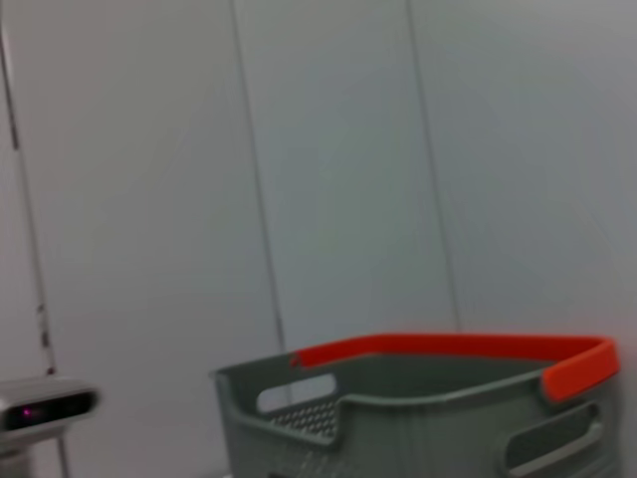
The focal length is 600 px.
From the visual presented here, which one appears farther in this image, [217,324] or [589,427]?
[217,324]

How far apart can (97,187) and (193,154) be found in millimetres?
158

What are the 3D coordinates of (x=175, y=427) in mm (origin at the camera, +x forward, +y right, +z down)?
(907, -223, 278)

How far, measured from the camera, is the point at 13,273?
2.643 feet

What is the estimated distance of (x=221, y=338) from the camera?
3.137 ft

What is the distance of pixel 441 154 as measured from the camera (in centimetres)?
69.7

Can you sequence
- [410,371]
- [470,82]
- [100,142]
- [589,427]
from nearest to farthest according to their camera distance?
[589,427] < [470,82] < [410,371] < [100,142]

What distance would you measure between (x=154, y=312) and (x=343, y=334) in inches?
11.16

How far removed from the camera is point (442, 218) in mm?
704

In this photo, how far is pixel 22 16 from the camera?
0.846 metres

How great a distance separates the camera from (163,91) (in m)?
0.943

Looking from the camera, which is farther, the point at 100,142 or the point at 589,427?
the point at 100,142

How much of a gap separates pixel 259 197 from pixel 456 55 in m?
0.446

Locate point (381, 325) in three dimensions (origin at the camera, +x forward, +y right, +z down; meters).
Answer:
(0.813, 0.076, 0.113)

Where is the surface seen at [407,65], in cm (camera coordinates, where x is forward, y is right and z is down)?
(73.1, 10.0, -21.3)

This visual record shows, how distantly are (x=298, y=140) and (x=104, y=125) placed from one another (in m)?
0.285

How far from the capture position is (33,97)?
2.761ft

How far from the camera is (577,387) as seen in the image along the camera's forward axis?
1.538ft

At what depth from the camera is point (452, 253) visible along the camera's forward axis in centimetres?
69.7

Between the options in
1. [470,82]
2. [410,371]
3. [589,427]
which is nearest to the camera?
[589,427]

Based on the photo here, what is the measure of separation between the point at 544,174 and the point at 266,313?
1.803 feet

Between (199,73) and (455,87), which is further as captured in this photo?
(199,73)

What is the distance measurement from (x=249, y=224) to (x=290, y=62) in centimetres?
26.6
